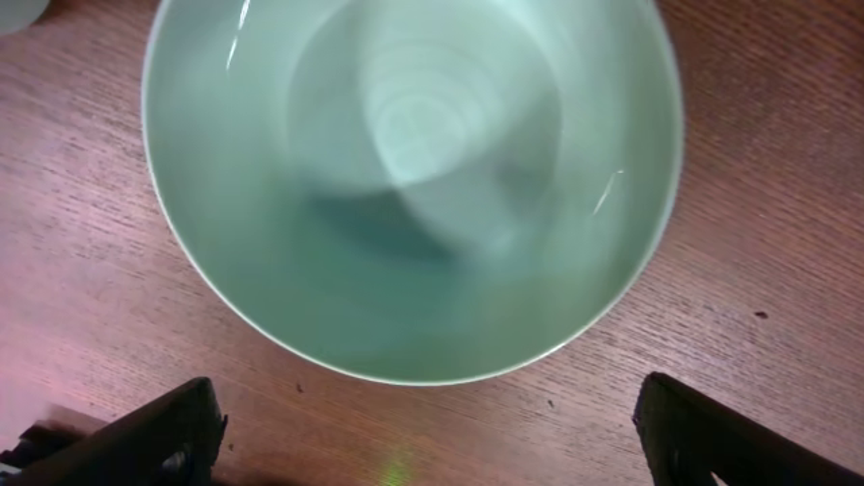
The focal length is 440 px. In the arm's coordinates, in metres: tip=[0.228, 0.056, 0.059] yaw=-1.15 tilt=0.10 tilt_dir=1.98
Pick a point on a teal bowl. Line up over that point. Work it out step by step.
Teal bowl: pixel (407, 177)
Going straight down, the gripper lands at: (450, 253)
Error right in the image ≈ -0.015 m
Error up in the image ≈ 0.028 m
Image right, in the arm's axes = (cos(yaw), sin(yaw)) = (cos(-1.15), sin(-1.15)) = (0.408, -0.913)
Image up, in the arm's axes = (-sin(yaw), cos(yaw)) = (0.913, 0.408)
Move = error right · image right + error up · image up = -0.015 · (0.408, -0.913) + 0.028 · (0.913, 0.408) = (0.019, 0.025) m
New position = tip + move = (0.228, 0.056) + (0.019, 0.025) = (0.247, 0.081) m
Distance to move = √(0.019² + 0.025²) = 0.031 m
Lined up before the move (within 0.02 m)? 0.031 ≥ 0.02, so no
